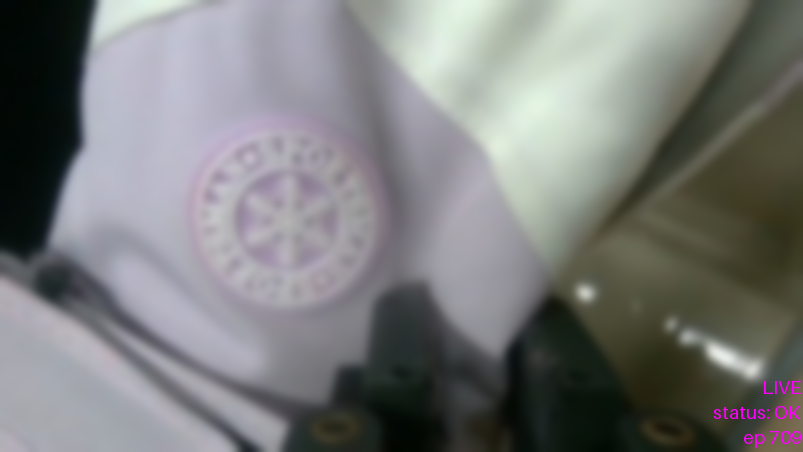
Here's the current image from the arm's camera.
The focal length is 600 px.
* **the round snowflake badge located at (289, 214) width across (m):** 0.026
